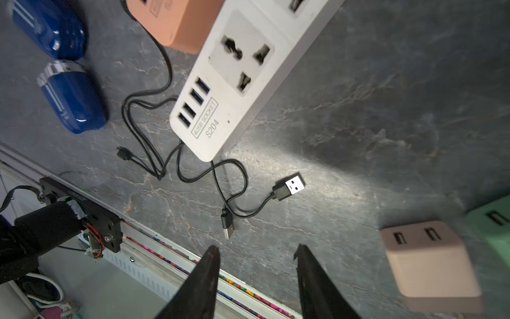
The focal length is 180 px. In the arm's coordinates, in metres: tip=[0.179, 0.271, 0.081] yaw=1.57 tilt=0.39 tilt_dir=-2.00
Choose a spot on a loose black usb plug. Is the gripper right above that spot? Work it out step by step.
Loose black usb plug: at (290, 186)
Spot straight below the gripper: (285, 193)
Gap right in the image ≈ 0.003 m
Gap up in the image ≈ 0.007 m
Image right, in the arm's axes = (cos(yaw), sin(yaw)) = (cos(1.57), sin(1.57)) = (0.001, 1.000)
Image up, in the arm's axes = (-sin(yaw), cos(yaw)) = (-1.000, 0.001)
Move = gap right × image right + gap up × image up = 0.003 × (0.001, 1.000) + 0.007 × (-1.000, 0.001) = (-0.007, 0.003) m
Target = tip + move = (0.179, 0.271) + (-0.007, 0.003) = (0.172, 0.274) m
Length of the move = √((-0.007)² + 0.003²) = 0.008 m
Lined up (within 0.02 m)? 0.008 < 0.02, so yes
